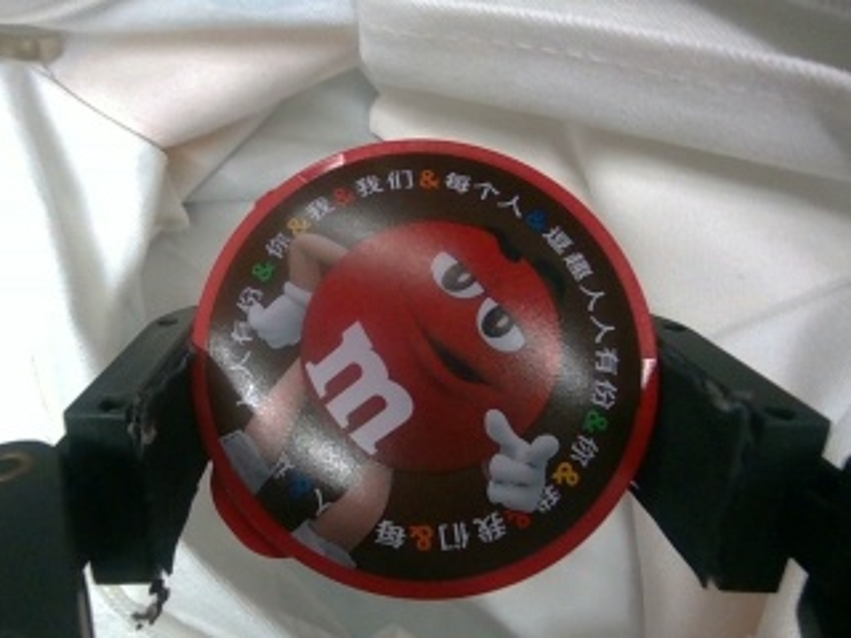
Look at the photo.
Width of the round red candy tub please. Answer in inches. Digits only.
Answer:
2.6
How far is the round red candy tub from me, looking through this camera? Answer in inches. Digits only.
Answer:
3.3
